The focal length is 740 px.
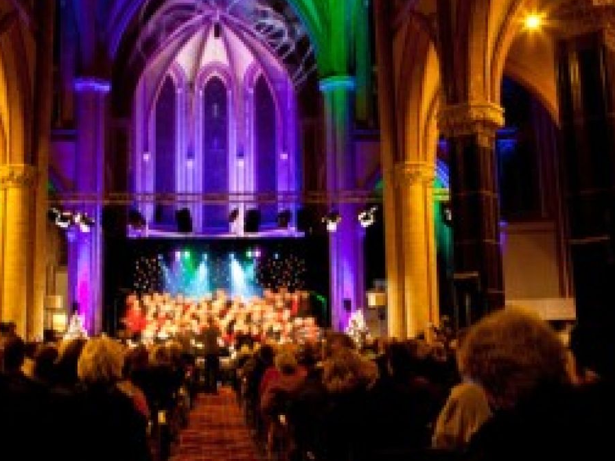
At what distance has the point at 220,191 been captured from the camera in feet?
103

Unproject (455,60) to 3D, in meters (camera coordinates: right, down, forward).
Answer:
(2.59, -3.00, 13.43)

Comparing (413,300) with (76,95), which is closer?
(413,300)

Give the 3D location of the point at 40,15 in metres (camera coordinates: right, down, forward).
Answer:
(-6.25, -5.05, 16.91)

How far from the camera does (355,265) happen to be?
77.2 ft

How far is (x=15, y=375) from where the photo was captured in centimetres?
417

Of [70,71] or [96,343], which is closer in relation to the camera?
[96,343]

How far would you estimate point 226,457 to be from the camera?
864 cm

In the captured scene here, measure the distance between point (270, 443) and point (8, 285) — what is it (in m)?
9.29

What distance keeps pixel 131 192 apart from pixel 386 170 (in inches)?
546

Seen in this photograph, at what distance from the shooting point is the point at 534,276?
23.1 metres

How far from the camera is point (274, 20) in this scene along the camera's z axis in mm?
30410

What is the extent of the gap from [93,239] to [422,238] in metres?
12.1

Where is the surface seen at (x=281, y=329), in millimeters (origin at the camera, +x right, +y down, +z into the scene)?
(-874, 3235, 24258)

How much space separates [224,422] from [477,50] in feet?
25.2

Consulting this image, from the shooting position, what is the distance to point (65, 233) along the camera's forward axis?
82.6 feet

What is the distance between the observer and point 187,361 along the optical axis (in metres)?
14.6

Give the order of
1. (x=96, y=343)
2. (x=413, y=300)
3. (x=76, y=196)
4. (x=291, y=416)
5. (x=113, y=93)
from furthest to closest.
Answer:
(x=113, y=93), (x=76, y=196), (x=413, y=300), (x=291, y=416), (x=96, y=343)

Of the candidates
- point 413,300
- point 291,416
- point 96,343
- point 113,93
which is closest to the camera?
point 96,343

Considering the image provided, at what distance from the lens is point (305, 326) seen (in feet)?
79.1

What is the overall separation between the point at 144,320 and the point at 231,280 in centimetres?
533

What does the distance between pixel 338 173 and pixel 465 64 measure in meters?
11.0

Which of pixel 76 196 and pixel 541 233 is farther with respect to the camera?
pixel 541 233
